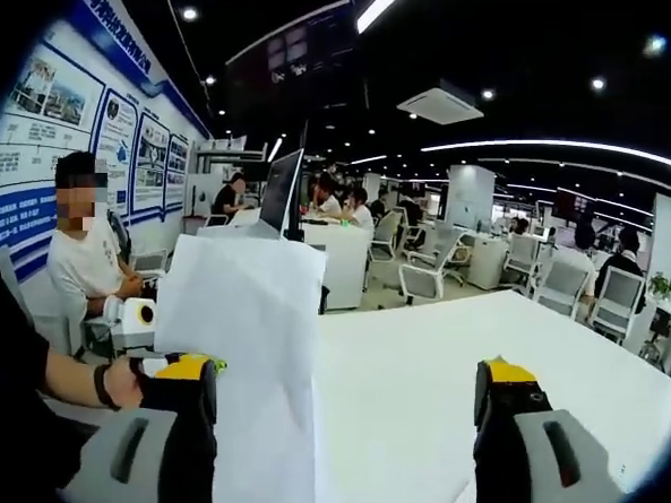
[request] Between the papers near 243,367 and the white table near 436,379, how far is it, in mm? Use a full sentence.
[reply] The real-world distance between the white table near 436,379 and the papers near 243,367 is approximately 311 millimetres.
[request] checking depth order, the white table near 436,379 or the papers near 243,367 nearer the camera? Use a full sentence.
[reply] Comparing the white table near 436,379 with the papers near 243,367, the nearer to the camera is the papers.
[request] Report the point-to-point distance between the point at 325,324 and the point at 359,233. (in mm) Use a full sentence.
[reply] A straight line from the point at 325,324 to the point at 359,233 would be 1622 millimetres long.
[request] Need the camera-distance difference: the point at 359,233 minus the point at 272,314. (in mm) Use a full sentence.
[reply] Seen from the camera, the point at 359,233 lies further off than the point at 272,314 by about 1847 millimetres.
